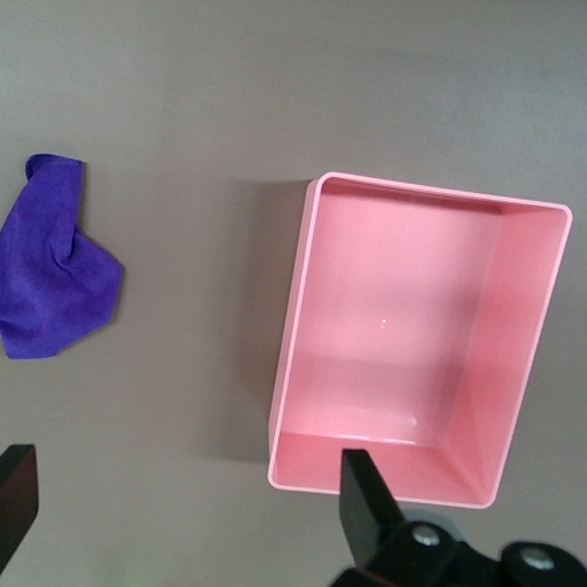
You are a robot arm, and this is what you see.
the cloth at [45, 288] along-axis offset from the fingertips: 0.39 metres
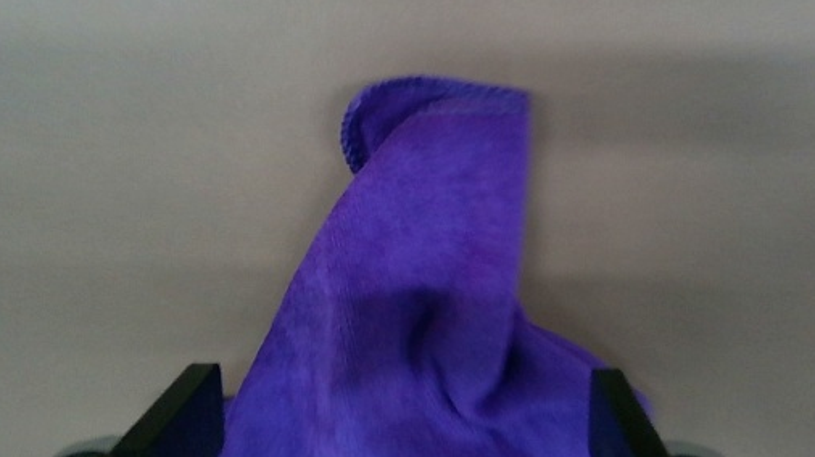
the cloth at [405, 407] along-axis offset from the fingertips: 0.03 metres
